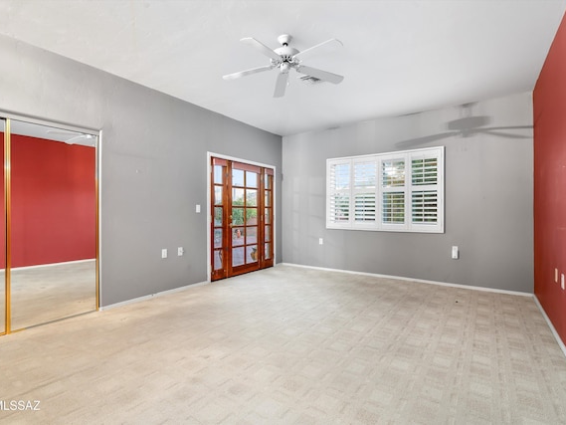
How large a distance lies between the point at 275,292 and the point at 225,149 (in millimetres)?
2533

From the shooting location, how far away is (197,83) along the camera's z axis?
12.3 ft

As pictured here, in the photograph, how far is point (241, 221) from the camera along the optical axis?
5438 millimetres

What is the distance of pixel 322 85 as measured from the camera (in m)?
3.87

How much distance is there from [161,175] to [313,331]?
2.87 m

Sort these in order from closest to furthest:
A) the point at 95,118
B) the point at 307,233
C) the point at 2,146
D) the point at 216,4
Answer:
1. the point at 216,4
2. the point at 2,146
3. the point at 95,118
4. the point at 307,233

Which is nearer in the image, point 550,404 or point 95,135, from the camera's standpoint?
point 550,404

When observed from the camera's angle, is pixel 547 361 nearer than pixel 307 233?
Yes

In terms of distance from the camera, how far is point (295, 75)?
358cm

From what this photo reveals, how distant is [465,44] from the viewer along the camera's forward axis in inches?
117

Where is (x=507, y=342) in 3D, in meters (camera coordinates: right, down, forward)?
(1.98, 1.15, 2.70)

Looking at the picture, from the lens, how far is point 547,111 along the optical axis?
3309 mm

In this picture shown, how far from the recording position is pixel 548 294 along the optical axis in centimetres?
321

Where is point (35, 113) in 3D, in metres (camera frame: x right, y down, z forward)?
(-2.50, -0.99, 2.89)

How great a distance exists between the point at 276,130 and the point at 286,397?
16.6 ft

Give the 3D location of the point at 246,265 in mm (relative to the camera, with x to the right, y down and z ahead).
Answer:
(-702, 993, 5554)

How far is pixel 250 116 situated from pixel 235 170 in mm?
972

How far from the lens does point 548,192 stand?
3261mm

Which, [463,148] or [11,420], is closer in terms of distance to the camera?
[11,420]

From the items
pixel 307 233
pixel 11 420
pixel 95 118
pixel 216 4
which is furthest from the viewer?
pixel 307 233

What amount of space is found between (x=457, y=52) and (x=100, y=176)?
413cm

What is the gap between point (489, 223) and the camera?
4.45 m

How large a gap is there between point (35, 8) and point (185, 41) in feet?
3.86
